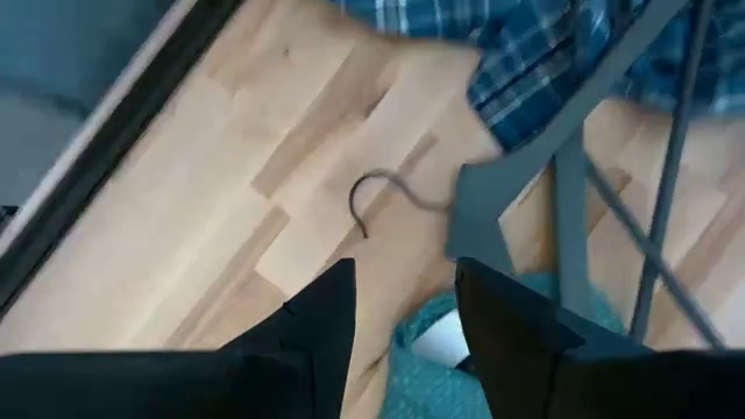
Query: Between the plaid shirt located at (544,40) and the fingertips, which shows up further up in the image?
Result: the plaid shirt located at (544,40)
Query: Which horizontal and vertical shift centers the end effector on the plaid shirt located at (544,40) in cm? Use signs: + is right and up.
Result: (11.4, 8.1)
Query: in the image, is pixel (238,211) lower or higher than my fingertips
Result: higher
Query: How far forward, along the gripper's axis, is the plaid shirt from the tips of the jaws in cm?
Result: 20.8
